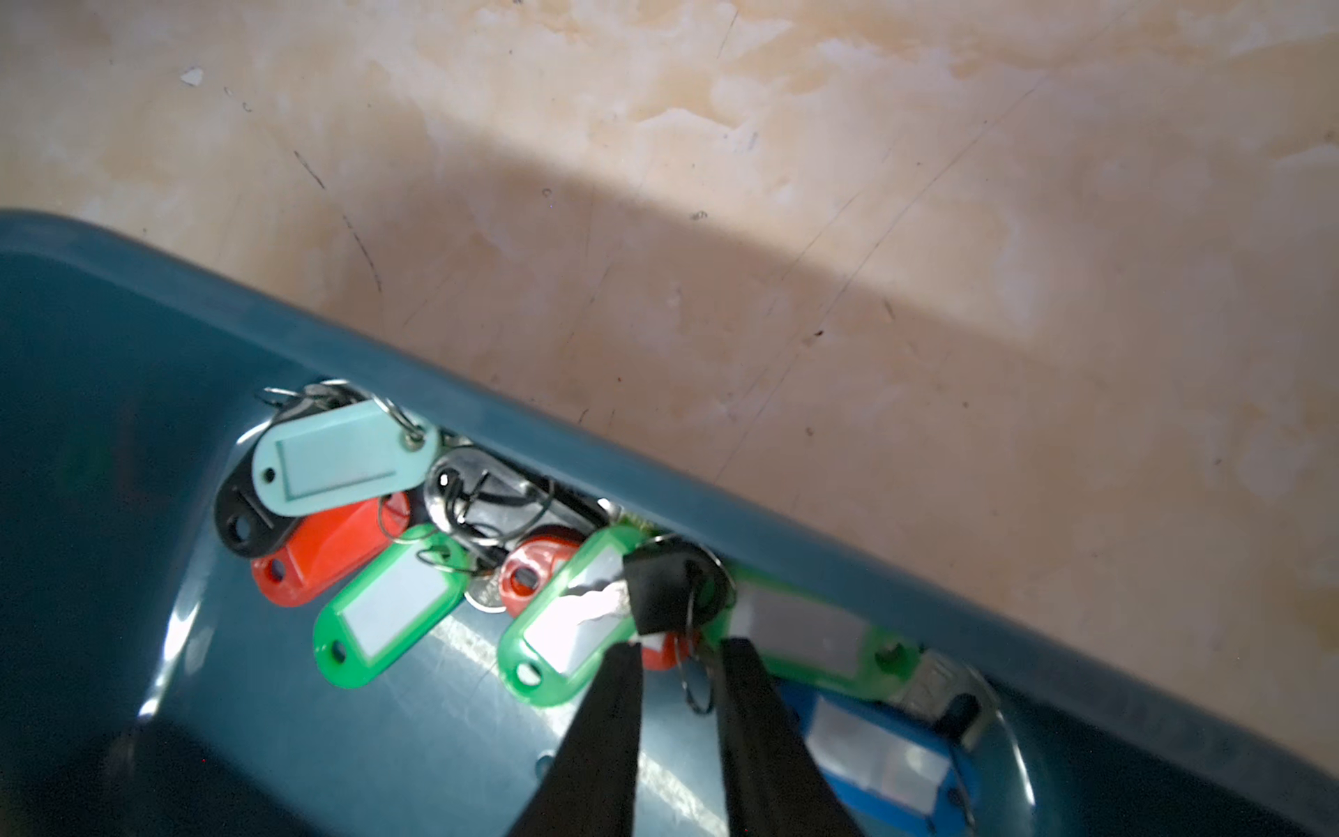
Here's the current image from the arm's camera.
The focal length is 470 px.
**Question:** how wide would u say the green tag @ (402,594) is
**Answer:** About 0.02 m.

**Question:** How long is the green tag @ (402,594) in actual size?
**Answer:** Roughly 0.05 m at its longest.

